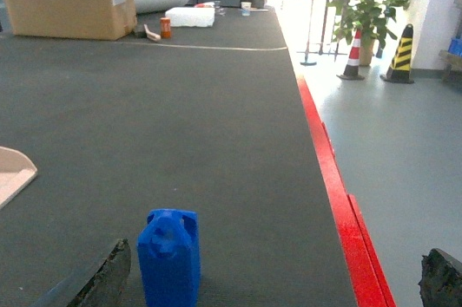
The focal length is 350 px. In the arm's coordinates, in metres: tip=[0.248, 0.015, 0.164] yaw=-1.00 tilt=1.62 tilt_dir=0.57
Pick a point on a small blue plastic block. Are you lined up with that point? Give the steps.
Small blue plastic block: pixel (168, 245)
Where the gripper would land if lowered vertically: below the image
Error right in the image: about -0.067 m
Error up in the image: about 0.140 m
Image right, in the arm's axes = (cos(yaw), sin(yaw)) = (cos(-1.00), sin(-1.00)) = (0.540, -0.841)
Image up, in the arm's axes = (-sin(yaw), cos(yaw)) = (0.841, 0.540)
Move = error right * image right + error up * image up = -0.067 * (0.540, -0.841) + 0.140 * (0.841, 0.540) = (0.082, 0.132) m
Goal = tip + move = (0.248, 0.015) + (0.082, 0.132) = (0.330, 0.147) m
Distance to move = sqrt(0.082^2 + 0.132^2) = 0.155 m
Lined up (within 0.02 m)? 0.155 >= 0.02, so no
